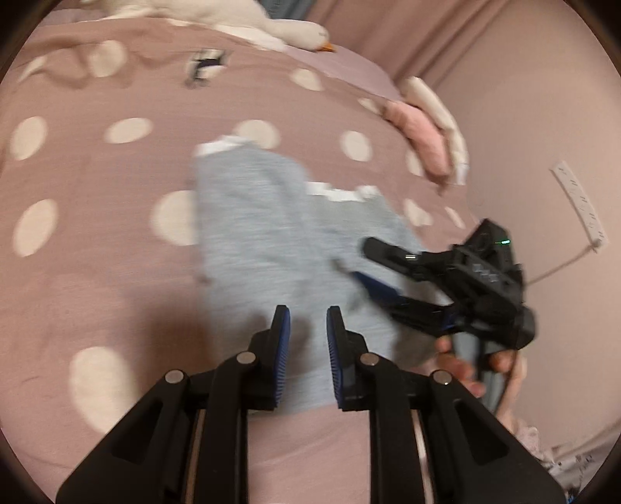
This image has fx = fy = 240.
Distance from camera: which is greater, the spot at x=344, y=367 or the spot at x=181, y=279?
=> The spot at x=181, y=279
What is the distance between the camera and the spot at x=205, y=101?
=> About 287 millimetres
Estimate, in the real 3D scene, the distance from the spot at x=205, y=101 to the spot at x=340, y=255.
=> About 310 millimetres
